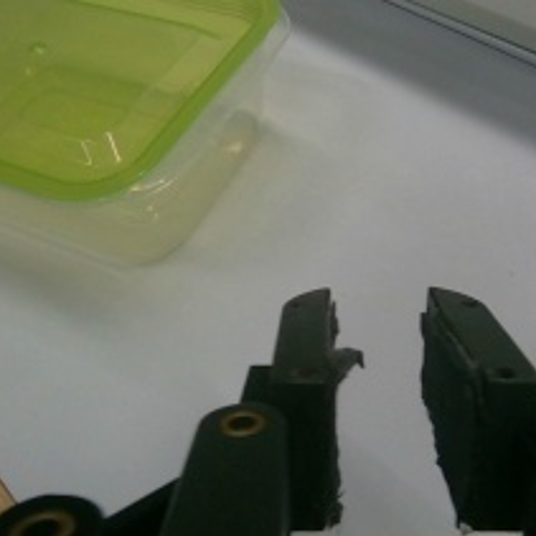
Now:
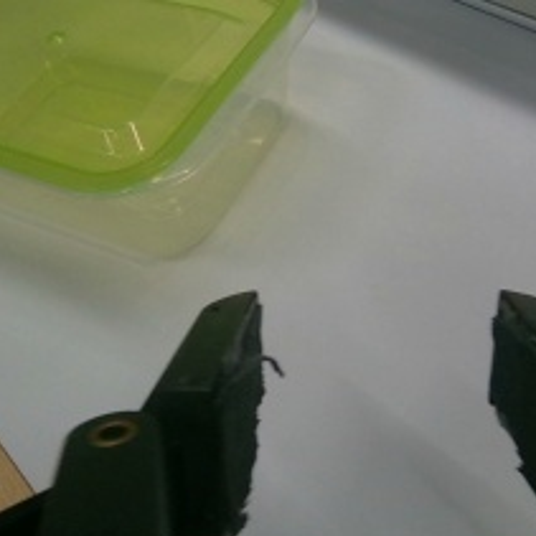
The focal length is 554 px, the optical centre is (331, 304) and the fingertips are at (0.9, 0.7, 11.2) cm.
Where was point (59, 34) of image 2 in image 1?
[40, 45]
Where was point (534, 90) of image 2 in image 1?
[500, 107]
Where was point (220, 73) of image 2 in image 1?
[197, 85]
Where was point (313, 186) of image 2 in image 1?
[286, 196]
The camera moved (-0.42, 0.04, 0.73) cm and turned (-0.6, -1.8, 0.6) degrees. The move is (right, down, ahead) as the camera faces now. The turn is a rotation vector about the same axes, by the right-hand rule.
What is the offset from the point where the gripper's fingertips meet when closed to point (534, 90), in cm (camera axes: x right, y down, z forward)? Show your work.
Match in image 1: (500, 107)
Lens distortion: small, but the parallax is too slight for a reliable depth
Depth: about 21.2 cm
Right of the camera = (x - centre x) * depth / focal length = (534 - 331) * 21.2 / 554 = 7.8 cm
Down from the camera = (y - centre y) * depth / focal length = (90 - 304) * 21.2 / 554 = -8.2 cm
Offset = (right, down, depth) - fingertips = (7.8, -8.2, 21.2) - (0.9, 0.7, 11.2) = (6.9, -8.9, 10.0) cm
Between the fingers? no
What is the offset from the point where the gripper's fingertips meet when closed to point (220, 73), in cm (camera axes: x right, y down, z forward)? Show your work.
Match in image 1: (197, 85)
Lens distortion: small, but the parallax is too slight for a reliable depth
Depth: about 16.2 cm
Right of the camera = (x - centre x) * depth / focal length = (220 - 331) * 16.2 / 554 = -3.2 cm
Down from the camera = (y - centre y) * depth / focal length = (73 - 304) * 16.2 / 554 = -6.8 cm
Offset = (right, down, depth) - fingertips = (-3.2, -6.8, 16.2) - (0.9, 0.7, 11.2) = (-4.1, -7.5, 5.0) cm
Between the fingers? no
